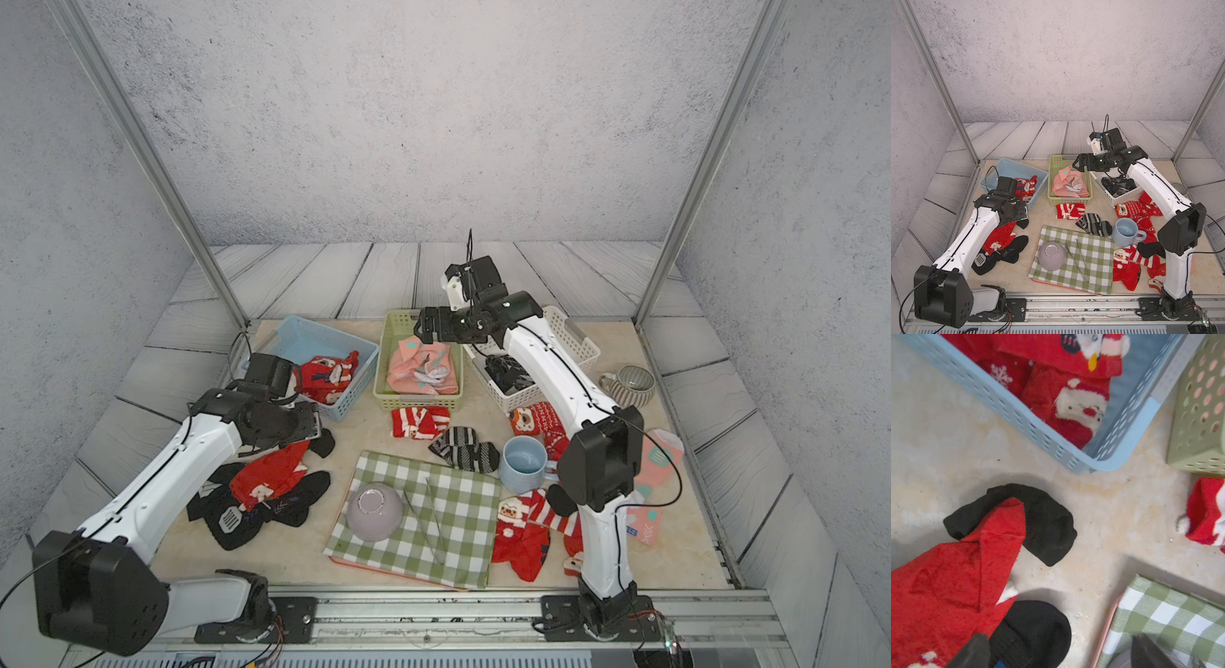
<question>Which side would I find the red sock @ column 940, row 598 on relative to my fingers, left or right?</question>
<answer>Left</answer>
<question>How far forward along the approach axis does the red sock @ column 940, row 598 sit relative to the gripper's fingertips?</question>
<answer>About 7.1 centimeters</answer>
